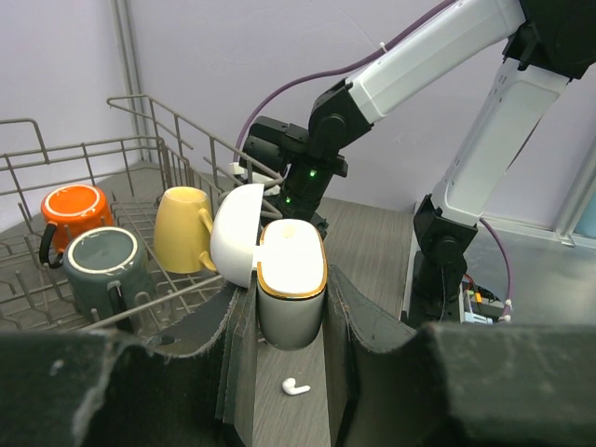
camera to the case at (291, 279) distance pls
Around 0.113 meters.

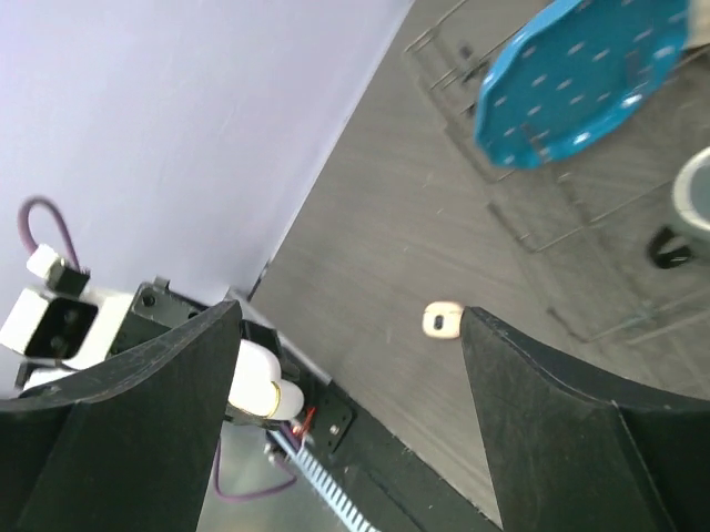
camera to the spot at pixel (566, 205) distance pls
Around 0.495 meters.

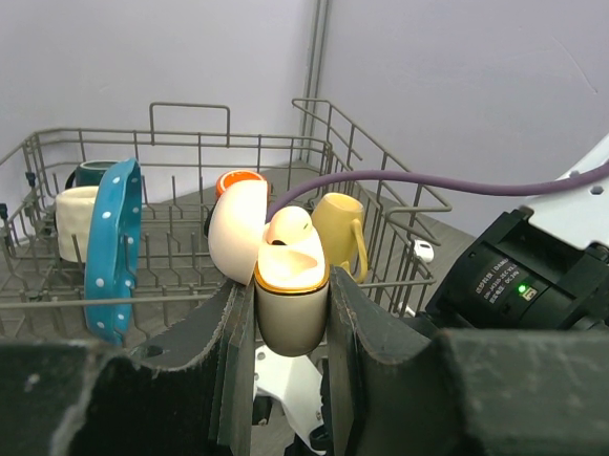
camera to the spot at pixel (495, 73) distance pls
Around 0.746 meters.

